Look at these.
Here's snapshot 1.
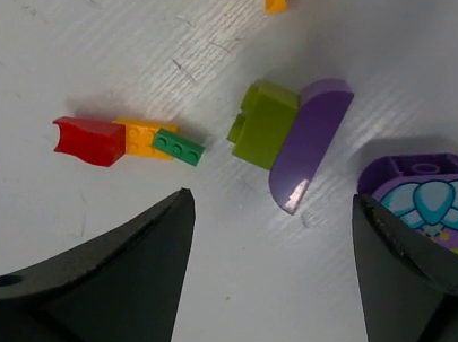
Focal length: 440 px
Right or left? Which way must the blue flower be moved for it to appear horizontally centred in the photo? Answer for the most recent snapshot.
left

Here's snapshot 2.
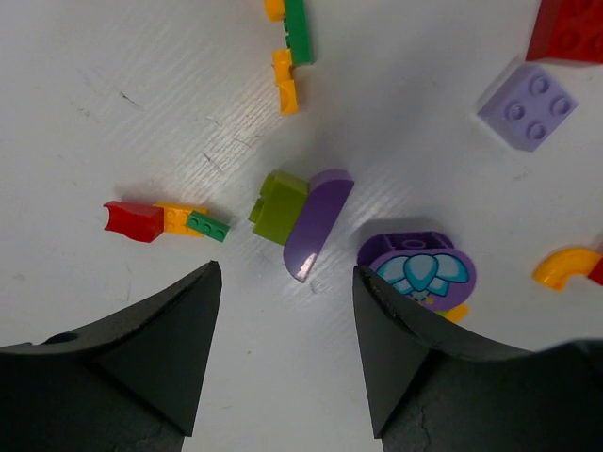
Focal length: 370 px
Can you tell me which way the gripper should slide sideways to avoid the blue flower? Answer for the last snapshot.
left

